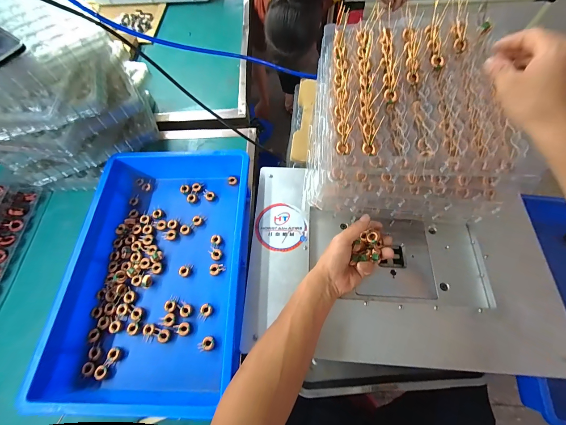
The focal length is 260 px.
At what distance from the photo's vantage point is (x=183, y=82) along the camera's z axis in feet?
2.456

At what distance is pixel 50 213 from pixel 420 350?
76.8 centimetres

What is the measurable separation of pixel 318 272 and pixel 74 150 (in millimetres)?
516

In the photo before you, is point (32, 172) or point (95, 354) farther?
point (32, 172)

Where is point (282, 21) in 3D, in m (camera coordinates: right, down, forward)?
(0.000, -0.556, 0.759)

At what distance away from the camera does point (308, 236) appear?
0.489 meters

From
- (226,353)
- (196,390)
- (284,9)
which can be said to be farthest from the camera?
(284,9)

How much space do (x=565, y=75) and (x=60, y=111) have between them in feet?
2.292

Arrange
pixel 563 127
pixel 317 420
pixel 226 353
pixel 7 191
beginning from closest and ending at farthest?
pixel 563 127, pixel 226 353, pixel 317 420, pixel 7 191

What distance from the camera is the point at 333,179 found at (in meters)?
0.398

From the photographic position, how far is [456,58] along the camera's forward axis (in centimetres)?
42.9

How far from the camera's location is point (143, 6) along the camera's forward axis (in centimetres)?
90.3

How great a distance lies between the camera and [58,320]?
1.337ft

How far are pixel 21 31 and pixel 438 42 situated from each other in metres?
0.698

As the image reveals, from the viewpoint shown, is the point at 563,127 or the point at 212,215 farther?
the point at 212,215

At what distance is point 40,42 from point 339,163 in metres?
0.537

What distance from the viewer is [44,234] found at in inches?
21.74

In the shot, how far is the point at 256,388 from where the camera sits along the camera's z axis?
330 mm

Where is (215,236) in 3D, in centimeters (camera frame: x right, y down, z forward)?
(-13.3, 4.8, 51.3)

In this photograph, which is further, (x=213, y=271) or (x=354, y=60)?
(x=213, y=271)

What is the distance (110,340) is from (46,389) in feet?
0.299

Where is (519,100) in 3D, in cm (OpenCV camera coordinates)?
(26.3, -12.5, 29.4)

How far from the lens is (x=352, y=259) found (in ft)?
1.416
